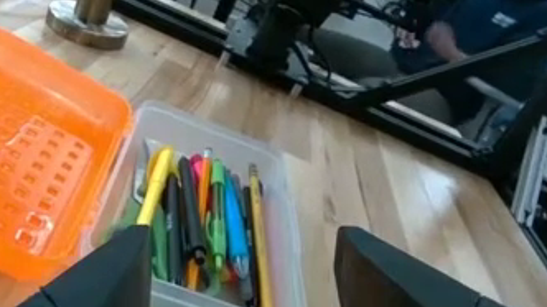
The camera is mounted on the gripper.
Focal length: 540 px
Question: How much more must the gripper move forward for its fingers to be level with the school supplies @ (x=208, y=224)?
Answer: 23.5 centimeters

